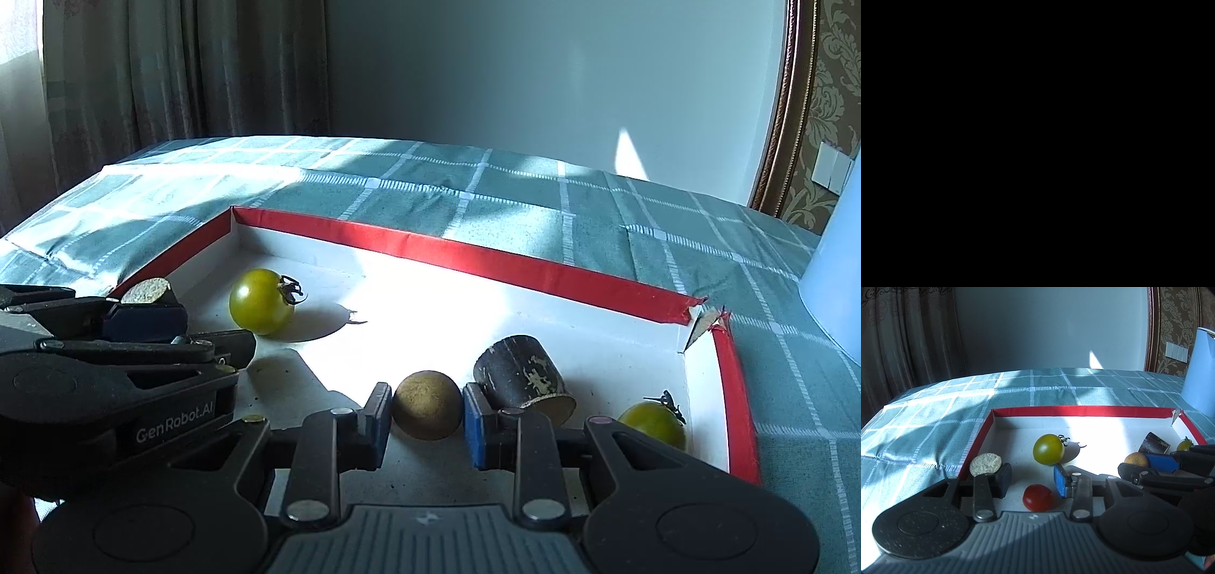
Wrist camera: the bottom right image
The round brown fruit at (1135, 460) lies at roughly 0.151 meters from the camera.
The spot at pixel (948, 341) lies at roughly 0.924 meters from the camera.
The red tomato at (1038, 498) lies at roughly 0.129 meters from the camera.
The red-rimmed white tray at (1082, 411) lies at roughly 0.226 meters from the camera.
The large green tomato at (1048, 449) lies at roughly 0.160 meters from the camera.
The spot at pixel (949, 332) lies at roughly 0.901 meters from the camera.
